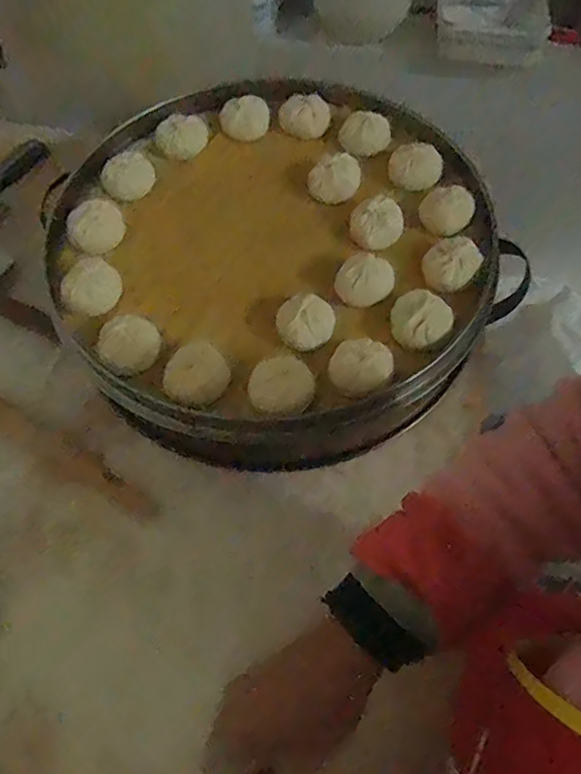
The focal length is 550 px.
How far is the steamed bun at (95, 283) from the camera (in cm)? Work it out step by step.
Edge pixels: (59, 287), (122, 287)
True size ~ 6.6 cm
Apparent size = 122 - 59 = 63 px
Distance from the camera = focal length * true size / apparent size = 550 * 6.6 / 63 = 57.6 cm
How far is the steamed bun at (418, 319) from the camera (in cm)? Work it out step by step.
Edge pixels: (389, 319), (454, 319)
True size ~ 6.5 cm
Apparent size = 454 - 389 = 65 px
Distance from the camera = focal length * true size / apparent size = 550 * 6.5 / 65 = 55.0 cm
